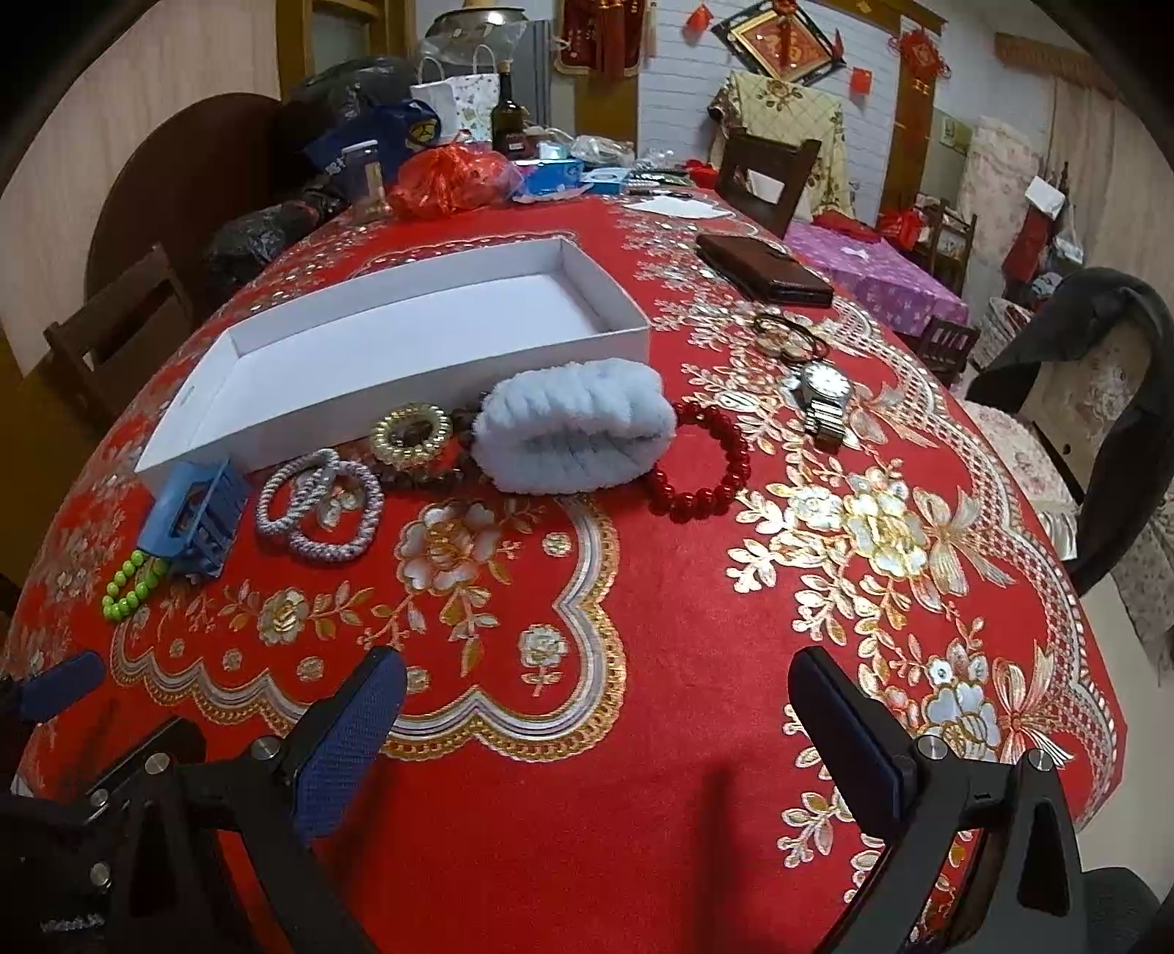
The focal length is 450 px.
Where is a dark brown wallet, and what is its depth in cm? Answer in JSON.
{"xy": [756, 266], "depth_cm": 35.4}
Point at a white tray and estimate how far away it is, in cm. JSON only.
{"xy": [299, 379], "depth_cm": 27.3}
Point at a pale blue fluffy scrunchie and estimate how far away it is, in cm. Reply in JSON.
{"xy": [593, 425], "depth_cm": 16.9}
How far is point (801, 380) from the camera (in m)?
0.245
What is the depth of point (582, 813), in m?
0.117
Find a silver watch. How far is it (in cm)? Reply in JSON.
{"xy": [825, 389], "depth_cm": 23.4}
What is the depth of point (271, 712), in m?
0.130
